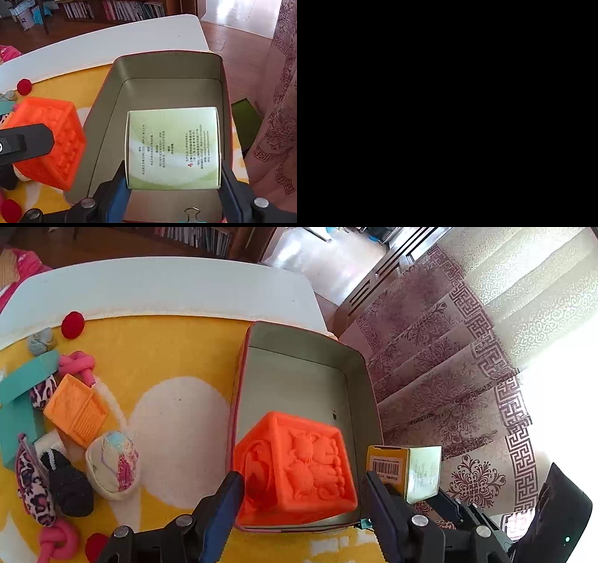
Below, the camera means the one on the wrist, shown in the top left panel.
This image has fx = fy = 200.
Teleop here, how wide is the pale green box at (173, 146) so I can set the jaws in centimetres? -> Roughly 5.1 centimeters.
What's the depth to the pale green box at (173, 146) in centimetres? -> Roughly 10.2 centimeters.
